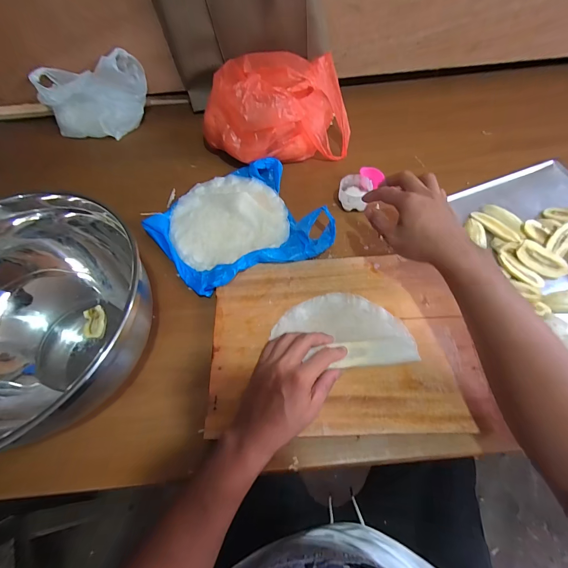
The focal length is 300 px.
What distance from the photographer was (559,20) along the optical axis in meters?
0.631

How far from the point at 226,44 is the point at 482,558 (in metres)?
1.001

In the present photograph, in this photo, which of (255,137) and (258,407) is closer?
(258,407)

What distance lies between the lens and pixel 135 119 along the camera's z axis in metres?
0.700

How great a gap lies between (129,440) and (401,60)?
3.223 feet

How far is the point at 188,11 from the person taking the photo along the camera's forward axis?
556mm

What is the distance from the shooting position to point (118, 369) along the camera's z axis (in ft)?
1.062

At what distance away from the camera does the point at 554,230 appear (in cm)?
48.9

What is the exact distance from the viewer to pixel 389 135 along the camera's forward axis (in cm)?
70.2

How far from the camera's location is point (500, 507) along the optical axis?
0.894 metres

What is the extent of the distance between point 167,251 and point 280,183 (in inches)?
9.96

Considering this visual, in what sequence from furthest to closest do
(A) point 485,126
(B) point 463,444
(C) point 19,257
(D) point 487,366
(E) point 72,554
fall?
(E) point 72,554
(A) point 485,126
(C) point 19,257
(B) point 463,444
(D) point 487,366

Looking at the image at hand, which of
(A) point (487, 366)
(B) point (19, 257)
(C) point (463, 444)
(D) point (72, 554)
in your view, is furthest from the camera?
(D) point (72, 554)

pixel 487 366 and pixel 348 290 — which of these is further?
pixel 348 290

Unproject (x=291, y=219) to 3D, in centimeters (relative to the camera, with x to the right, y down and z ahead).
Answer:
(1.4, -11.6, 53.8)

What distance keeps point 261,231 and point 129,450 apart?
0.456m

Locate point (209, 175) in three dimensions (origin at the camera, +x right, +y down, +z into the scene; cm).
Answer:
(-15.7, -22.9, 62.7)

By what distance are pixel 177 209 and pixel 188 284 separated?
0.166m

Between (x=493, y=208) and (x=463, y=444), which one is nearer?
(x=463, y=444)

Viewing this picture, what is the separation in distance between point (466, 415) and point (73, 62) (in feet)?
3.315

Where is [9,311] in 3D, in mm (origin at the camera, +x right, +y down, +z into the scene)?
(-377, 38, 410)

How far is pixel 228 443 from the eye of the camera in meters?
0.325

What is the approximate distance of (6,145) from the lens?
770mm
